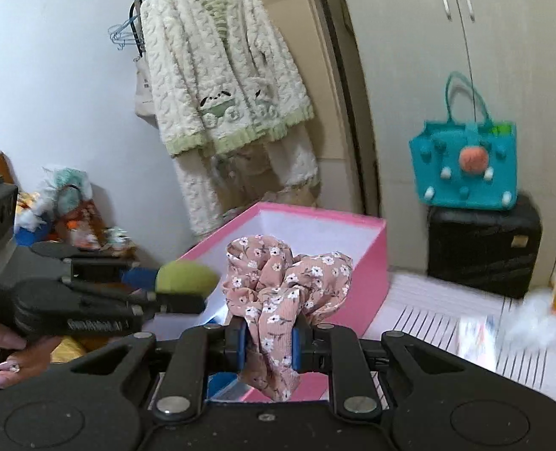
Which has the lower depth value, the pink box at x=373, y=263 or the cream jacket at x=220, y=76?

In this photo, of the pink box at x=373, y=263 and the cream jacket at x=220, y=76, the one closer to the camera is the pink box.

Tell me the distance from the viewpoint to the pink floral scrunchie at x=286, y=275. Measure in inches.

In this image, the depth of the pink floral scrunchie at x=286, y=275 is roughly 5.7 in.

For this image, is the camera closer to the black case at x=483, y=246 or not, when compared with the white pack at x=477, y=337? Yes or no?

no

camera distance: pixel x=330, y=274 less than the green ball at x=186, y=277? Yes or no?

yes

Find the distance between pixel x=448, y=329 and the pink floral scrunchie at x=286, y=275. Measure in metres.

Pixel x=448, y=329 and the pink floral scrunchie at x=286, y=275 are 0.283 m apart.

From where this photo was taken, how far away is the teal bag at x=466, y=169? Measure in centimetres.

The estimated depth of the teal bag at x=466, y=169 from the camera is 69.7 cm.

